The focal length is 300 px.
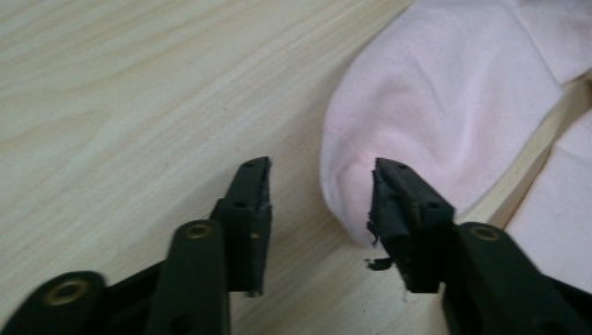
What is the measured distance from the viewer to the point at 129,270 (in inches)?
4.32

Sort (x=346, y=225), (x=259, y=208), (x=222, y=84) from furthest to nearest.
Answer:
1. (x=222, y=84)
2. (x=346, y=225)
3. (x=259, y=208)

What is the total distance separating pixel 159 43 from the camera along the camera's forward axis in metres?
0.132

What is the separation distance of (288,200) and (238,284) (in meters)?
0.051

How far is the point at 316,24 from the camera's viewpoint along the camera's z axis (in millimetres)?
143

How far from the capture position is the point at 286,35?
0.458 feet

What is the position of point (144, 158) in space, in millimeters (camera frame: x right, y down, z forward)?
(-60, -4, 120)

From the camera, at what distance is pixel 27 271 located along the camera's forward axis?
10.7 centimetres

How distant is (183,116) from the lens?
0.126m

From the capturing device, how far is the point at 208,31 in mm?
136

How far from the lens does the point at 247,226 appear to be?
2.86 inches

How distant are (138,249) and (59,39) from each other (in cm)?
9.7

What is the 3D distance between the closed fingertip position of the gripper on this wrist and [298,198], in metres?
0.013

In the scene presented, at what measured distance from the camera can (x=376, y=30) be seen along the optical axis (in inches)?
5.71

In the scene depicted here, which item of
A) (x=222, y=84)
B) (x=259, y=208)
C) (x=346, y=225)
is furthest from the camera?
(x=222, y=84)

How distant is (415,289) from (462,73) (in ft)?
0.340

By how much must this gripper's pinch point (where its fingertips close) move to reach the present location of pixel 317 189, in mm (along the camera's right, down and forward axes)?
(-1, 1, 10)

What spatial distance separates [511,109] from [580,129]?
0.130 feet

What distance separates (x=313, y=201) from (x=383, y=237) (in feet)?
0.153

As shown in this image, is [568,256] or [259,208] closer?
[259,208]

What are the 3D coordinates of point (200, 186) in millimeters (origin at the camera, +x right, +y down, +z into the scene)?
(-38, 7, 119)

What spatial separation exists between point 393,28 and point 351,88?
5.2 cm

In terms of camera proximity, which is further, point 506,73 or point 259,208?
point 506,73

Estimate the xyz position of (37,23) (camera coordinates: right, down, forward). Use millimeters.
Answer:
(-111, -62, 129)

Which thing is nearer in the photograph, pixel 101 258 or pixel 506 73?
pixel 101 258

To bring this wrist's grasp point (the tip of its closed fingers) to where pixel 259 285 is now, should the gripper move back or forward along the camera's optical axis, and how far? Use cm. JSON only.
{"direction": "back", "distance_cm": 3.5}

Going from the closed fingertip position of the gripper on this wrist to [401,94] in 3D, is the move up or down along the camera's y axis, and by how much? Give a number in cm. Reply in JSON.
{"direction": "up", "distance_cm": 3.3}
